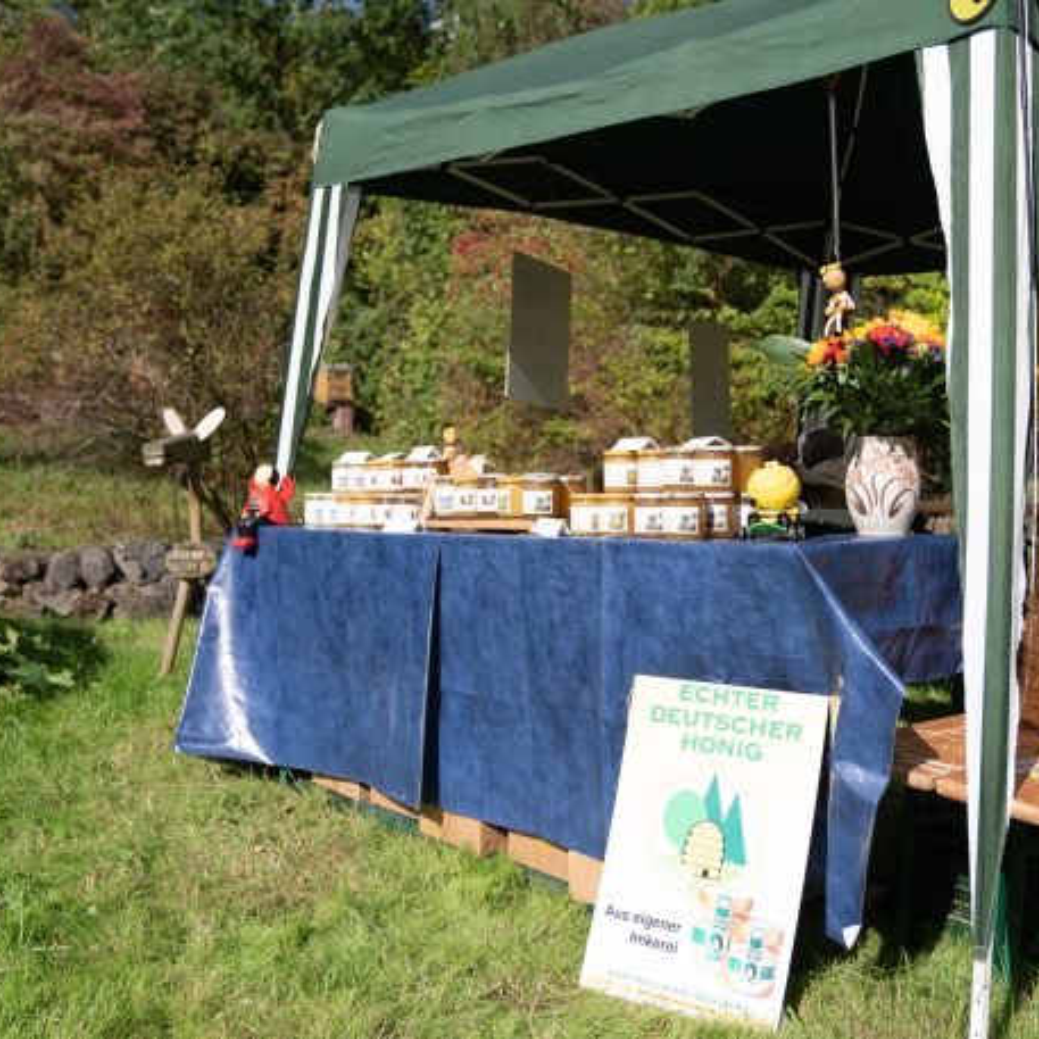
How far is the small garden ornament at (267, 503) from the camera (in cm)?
412.1
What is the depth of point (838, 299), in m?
3.373
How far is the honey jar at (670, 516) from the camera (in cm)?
305.1
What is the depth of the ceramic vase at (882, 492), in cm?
311.9
